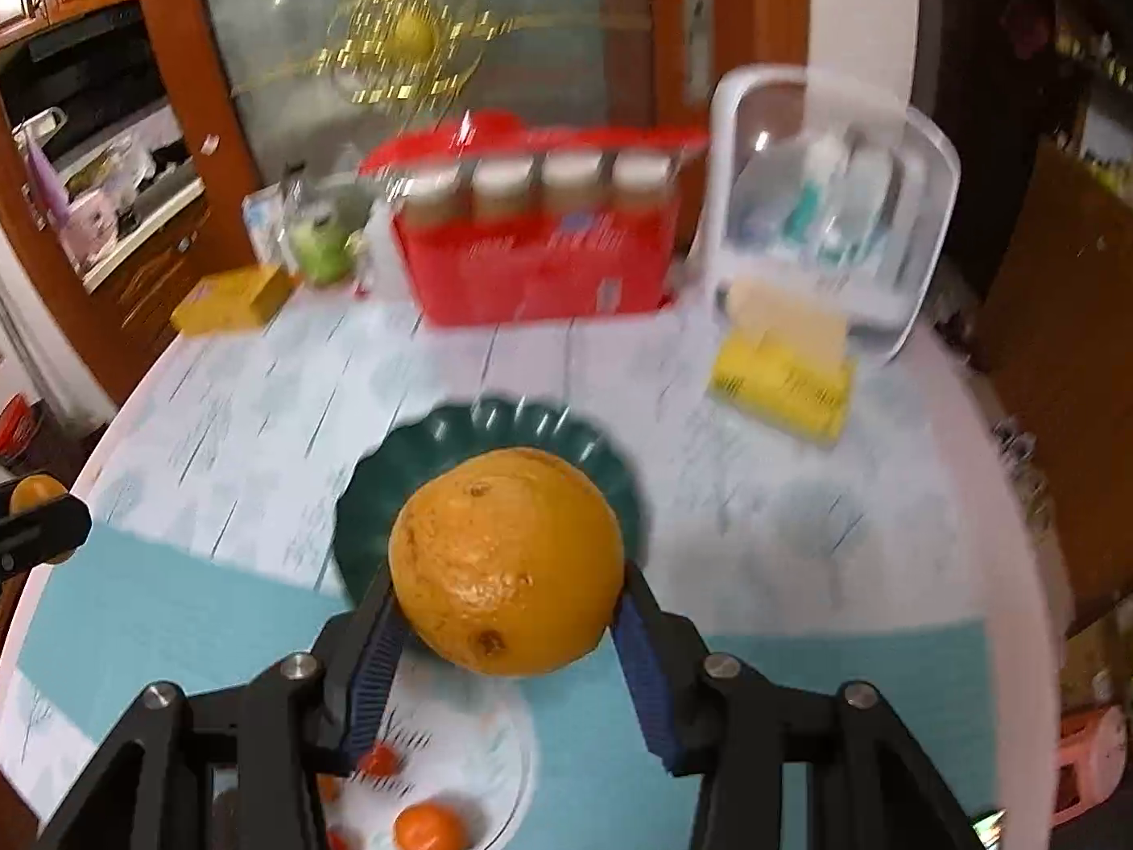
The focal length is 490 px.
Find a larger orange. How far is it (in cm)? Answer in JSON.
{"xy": [504, 551], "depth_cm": 9.6}
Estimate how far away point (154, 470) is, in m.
0.469
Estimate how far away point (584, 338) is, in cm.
51.9
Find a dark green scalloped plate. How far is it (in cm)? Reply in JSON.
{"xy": [415, 453], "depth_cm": 42.5}
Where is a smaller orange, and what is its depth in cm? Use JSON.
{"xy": [427, 831], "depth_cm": 21.7}
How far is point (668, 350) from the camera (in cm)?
49.5
